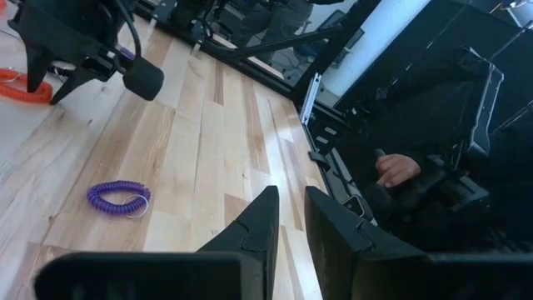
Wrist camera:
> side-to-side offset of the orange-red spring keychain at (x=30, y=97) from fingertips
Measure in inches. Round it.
The off-center distance of the orange-red spring keychain at (x=30, y=97) from the gripper centerline is 11 in left.
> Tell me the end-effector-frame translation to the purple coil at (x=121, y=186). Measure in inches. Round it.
Using the gripper's own axes, the move from the fingertips to the purple coil at (x=121, y=186) is 7 in left, 3 in down and 6 in forward.
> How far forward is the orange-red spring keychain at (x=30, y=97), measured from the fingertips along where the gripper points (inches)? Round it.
The axial distance from the jaws to the orange-red spring keychain at (x=30, y=97) is 8 in.
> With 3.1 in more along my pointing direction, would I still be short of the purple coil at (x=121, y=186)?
Yes.
